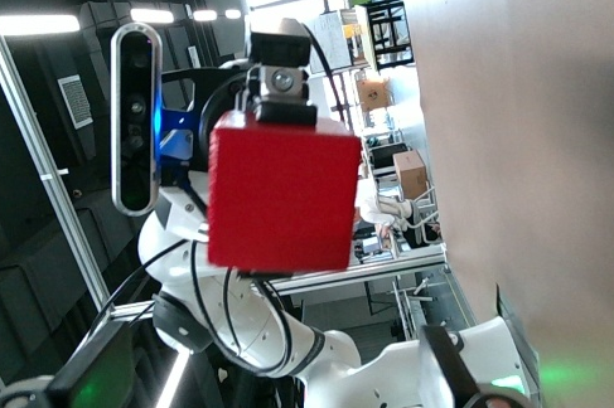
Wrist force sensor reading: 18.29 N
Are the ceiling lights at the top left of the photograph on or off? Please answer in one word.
On
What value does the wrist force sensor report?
18.29 N
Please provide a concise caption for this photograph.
A white robotic arm holds a red block in an indoor workspace.
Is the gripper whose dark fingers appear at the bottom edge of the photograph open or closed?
It is open.
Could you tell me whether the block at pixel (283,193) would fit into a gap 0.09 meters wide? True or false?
True.
